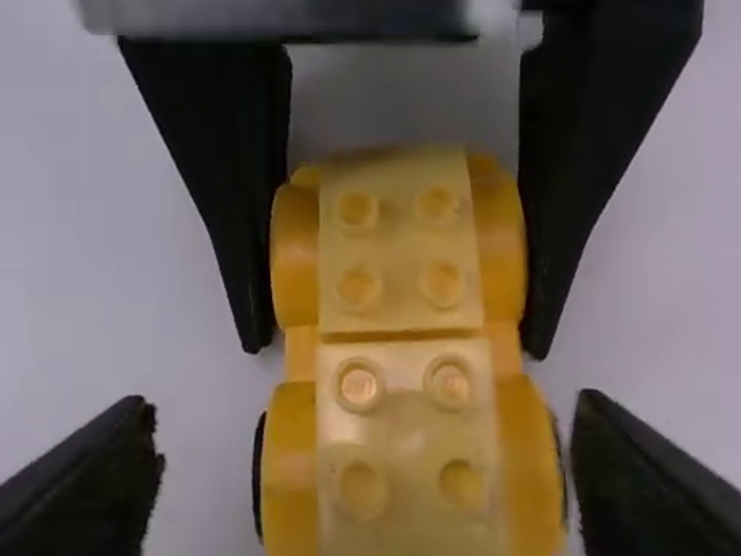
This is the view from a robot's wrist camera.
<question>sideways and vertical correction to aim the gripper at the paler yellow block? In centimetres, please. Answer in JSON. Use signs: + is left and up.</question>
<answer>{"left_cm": -0.8, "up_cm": -1.5}</answer>
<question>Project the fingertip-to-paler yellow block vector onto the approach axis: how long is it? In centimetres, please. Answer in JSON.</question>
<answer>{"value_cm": 0.9}</answer>
